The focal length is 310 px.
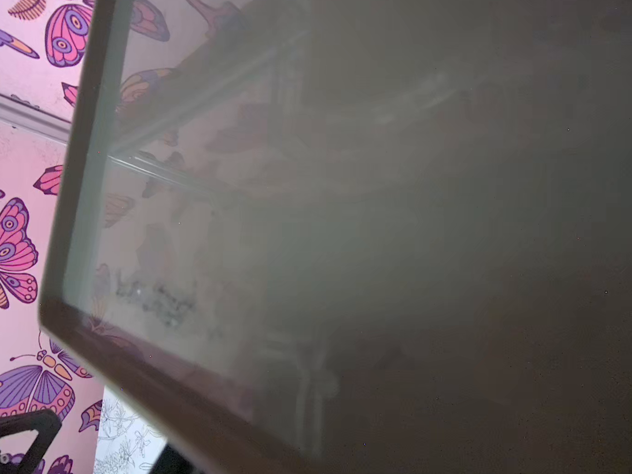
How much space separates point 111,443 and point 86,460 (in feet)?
0.517

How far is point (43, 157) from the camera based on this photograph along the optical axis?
0.504m

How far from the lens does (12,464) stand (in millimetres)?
175

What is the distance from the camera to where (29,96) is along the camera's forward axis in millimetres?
449

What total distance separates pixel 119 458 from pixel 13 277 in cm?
34.3

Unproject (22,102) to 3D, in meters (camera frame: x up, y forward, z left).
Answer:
(0.219, 0.459, 0.508)

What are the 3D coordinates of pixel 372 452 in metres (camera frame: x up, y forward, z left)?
(-0.042, 0.068, -0.011)

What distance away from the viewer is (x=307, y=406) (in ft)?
0.239

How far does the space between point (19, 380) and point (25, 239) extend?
0.763ft

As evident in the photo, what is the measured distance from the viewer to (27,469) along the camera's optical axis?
0.174m

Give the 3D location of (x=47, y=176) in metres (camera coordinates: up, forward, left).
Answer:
(0.109, 0.510, 0.508)

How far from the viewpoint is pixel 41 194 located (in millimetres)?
500

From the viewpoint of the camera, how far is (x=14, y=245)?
46.1 cm

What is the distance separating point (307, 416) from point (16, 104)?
68.7 centimetres

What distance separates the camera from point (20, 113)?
46.2 centimetres

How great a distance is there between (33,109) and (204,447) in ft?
2.232

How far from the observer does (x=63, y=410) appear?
50.8 centimetres

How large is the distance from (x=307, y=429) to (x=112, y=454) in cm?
58.2
